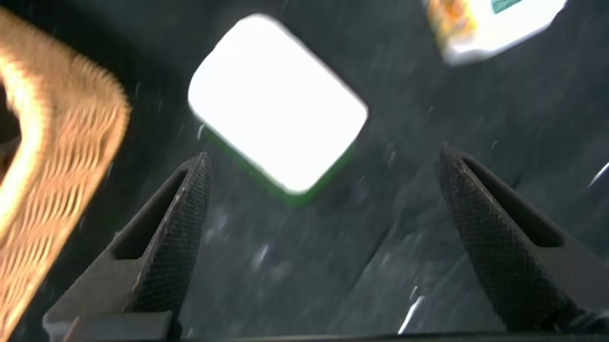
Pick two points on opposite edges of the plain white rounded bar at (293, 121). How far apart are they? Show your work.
Actual size: about 9.6 cm
Edge pixels: (215, 46), (339, 166)
Size in pixels = sqrt((339 - 215)^2 + (166 - 46)^2) = 173 px
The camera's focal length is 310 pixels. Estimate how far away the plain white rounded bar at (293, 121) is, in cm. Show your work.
Depth = focal length * actual size / size in pixels = 310 * 9.6 / 173 = 17.2 cm
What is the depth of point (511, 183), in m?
0.197
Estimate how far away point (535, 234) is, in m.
0.077
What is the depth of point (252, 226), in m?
0.192
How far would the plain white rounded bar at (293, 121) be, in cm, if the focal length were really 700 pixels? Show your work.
Depth = focal length * actual size / size in pixels = 700 * 9.6 / 173 = 38.8 cm
